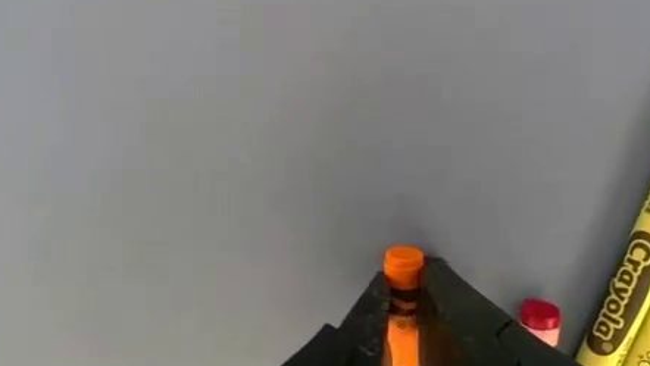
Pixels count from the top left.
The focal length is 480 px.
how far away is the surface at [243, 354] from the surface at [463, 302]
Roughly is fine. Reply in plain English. The surface at [463, 302] and the surface at [243, 354] sit about 0.06 meters from each other.
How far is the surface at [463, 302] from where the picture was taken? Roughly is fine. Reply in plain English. Seen from the camera, the surface at [463, 302] lies at a depth of 0.08 meters.
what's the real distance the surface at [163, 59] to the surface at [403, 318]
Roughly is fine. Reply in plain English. As the crow flies, the surface at [163, 59] to the surface at [403, 318] is 0.07 meters.
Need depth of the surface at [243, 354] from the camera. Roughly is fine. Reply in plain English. The z-distance from the camera to the surface at [243, 354] is 0.12 meters.
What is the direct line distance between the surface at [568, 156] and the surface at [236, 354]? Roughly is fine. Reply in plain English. The distance of the surface at [568, 156] from the surface at [236, 354] is about 0.09 meters.
